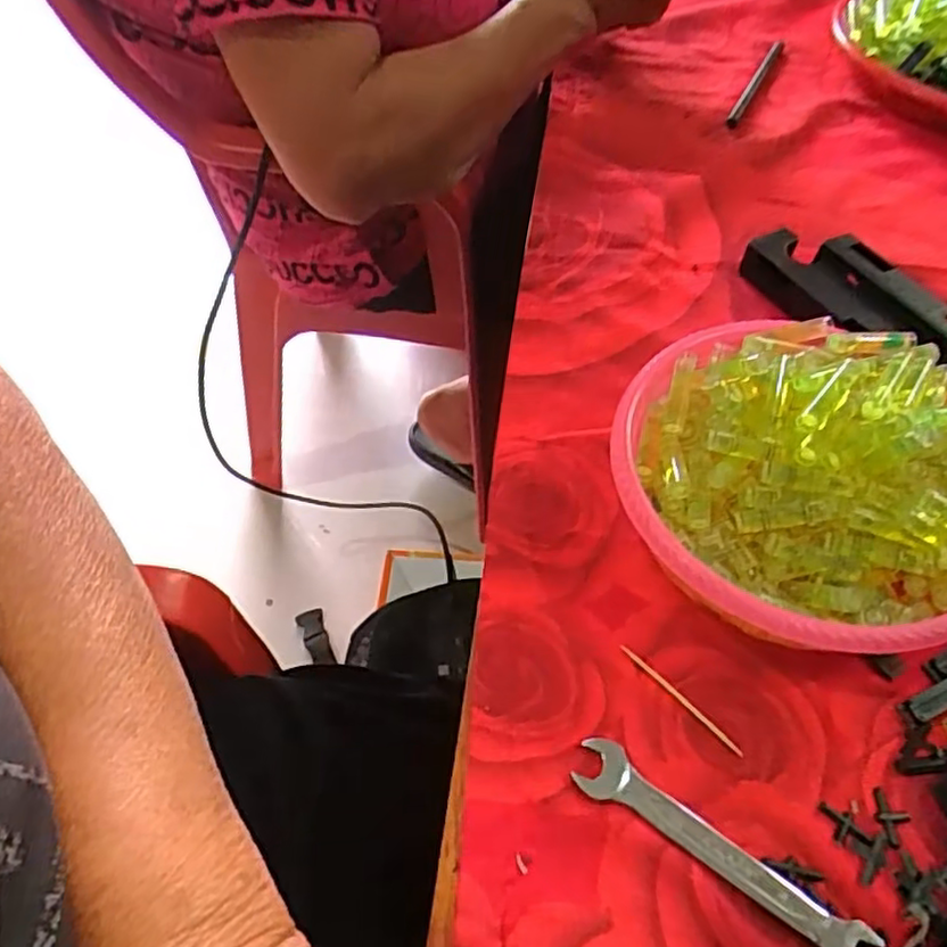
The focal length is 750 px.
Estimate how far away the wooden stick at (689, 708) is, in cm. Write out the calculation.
Opposite edges: (621, 645), (743, 756)
True size ≈ 6.9 cm
Apparent size = √((743 - 621)² + (756 - 645)²) = 165 px
Depth = focal length × true size / apparent size = 750 × 6.9 / 165 = 31.4 cm
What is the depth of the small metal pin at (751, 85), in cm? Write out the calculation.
Opposite edges: (782, 41), (728, 128)
True size ≈ 8.4 cm
Apparent size = √((782 - 728)² + (128 - 41)²) = 102 px
Depth = focal length × true size / apparent size = 750 × 8.4 / 102 = 61.8 cm
